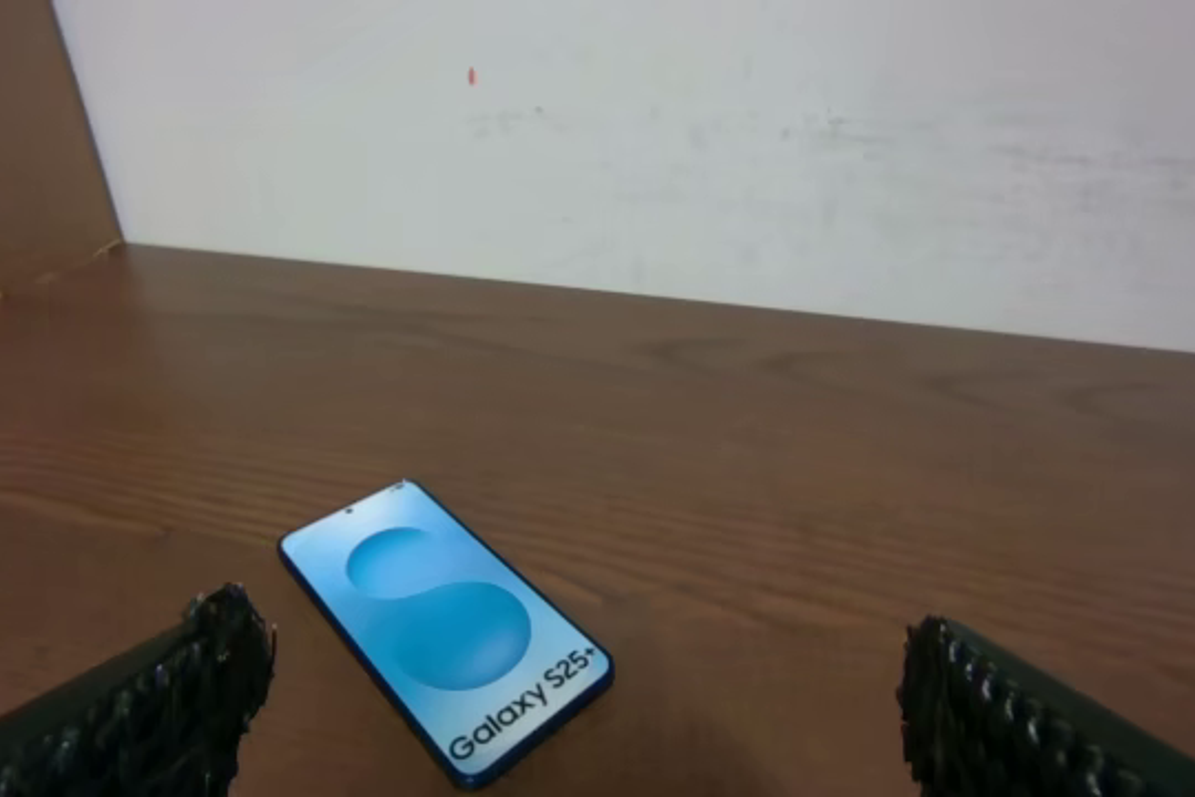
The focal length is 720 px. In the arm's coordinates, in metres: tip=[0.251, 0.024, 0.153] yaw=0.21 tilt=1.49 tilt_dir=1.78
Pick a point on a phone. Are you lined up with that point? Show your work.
Phone: pixel (483, 665)
Spot straight below the gripper: below the picture
Gap right in the picture ≈ -0.031 m
Gap up in the picture ≈ 0.121 m
Picture right, in the arm's axes = (cos(yaw), sin(yaw)) = (cos(0.21), sin(0.21)) = (0.978, 0.208)
Picture up, in the arm's axes = (-sin(yaw), cos(yaw)) = (-0.208, 0.978)
Move = gap right * picture right + gap up * picture up = -0.031 * (0.978, 0.208) + 0.121 * (-0.208, 0.978) = (-0.055, 0.112) m
Goal = tip + move = (0.251, 0.024) + (-0.055, 0.112) = (0.196, 0.136) m
Length of the move = sqrt((-0.055)^2 + 0.112^2) = 0.125 m
Lined up (within 0.02 m)? 0.125 >= 0.02, so no
